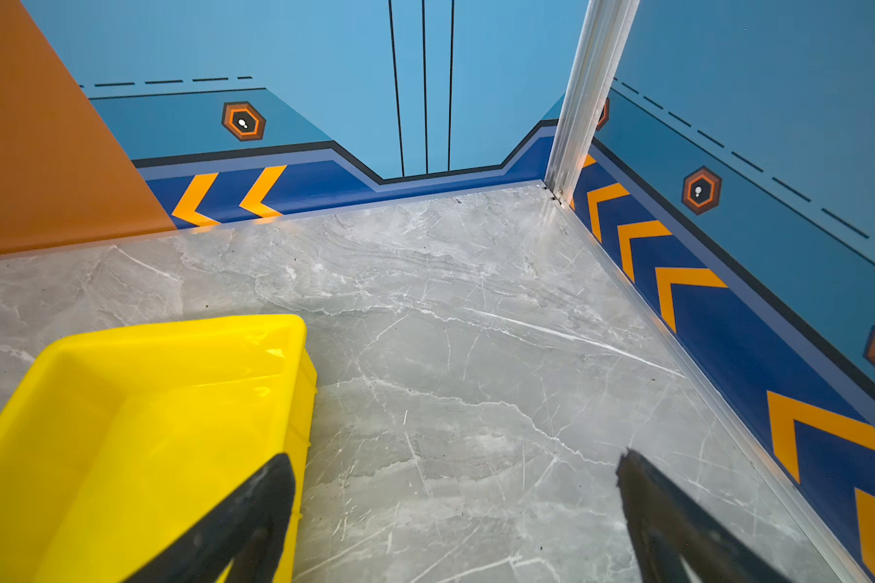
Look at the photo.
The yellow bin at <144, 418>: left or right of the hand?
left
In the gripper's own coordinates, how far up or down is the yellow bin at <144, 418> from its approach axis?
down by 13.0 centimeters
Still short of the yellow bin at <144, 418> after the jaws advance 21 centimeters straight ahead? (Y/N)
N
